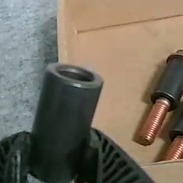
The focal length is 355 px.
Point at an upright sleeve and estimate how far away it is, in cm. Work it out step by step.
Pixel: (65, 121)
Edges: (34, 118), (90, 131)
Span in the image = √((90 - 34)² + (131 - 118)²) = 57 px
Real span ≈ 1.9 cm
Distance = focal length · real span / span in the image = 355 · 1.9 / 57 = 11.8 cm
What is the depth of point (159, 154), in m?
0.216
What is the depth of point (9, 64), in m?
0.296
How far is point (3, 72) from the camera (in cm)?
29.0
